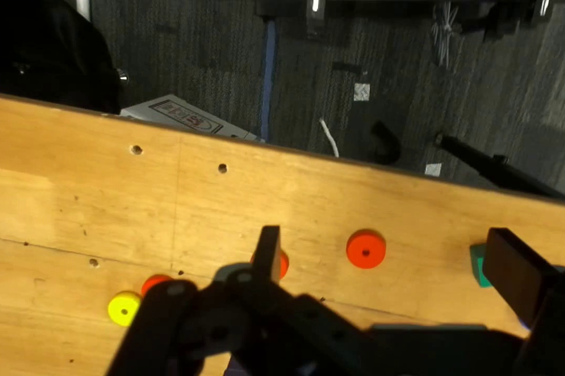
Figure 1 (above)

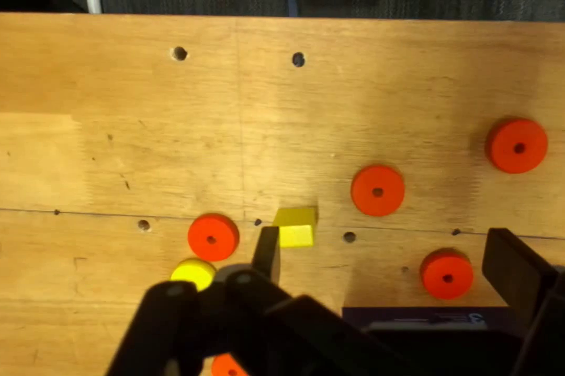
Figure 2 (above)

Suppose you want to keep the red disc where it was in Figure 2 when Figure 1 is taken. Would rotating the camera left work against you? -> yes
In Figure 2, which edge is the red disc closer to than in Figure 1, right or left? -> left
